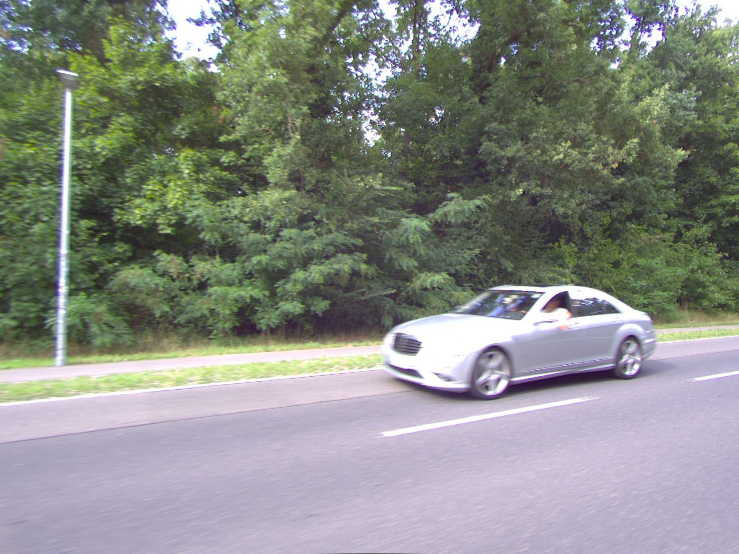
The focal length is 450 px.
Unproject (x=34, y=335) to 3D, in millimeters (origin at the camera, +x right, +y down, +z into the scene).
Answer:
(-7924, 1336, 10864)

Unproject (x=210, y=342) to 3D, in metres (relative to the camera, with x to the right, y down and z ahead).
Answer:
(-4.25, 1.69, 12.24)

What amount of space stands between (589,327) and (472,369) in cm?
210

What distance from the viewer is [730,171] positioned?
26.7 metres

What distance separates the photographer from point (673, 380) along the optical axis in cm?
701

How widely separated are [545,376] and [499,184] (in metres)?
13.3

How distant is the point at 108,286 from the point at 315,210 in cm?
580

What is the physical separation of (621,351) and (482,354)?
2.76 meters

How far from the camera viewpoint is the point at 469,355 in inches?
258

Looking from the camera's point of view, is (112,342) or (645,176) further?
(645,176)

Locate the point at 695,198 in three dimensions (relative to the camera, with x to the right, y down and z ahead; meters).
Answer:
(23.93, -5.55, 33.17)

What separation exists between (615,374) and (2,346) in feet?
41.9

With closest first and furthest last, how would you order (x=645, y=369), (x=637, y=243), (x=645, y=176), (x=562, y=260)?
(x=645, y=369) < (x=562, y=260) < (x=645, y=176) < (x=637, y=243)

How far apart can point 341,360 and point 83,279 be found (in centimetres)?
738

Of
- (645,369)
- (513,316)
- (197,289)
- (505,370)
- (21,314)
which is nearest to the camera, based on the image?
(505,370)

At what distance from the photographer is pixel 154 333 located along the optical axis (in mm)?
12300

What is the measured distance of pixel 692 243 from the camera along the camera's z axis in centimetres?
2460

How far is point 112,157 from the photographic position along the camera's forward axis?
43.2 feet

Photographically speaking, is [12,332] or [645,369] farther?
[12,332]

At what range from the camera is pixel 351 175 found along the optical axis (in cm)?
1258

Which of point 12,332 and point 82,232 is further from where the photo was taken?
point 82,232

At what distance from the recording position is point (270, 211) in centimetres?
1313

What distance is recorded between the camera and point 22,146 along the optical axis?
38.6 ft
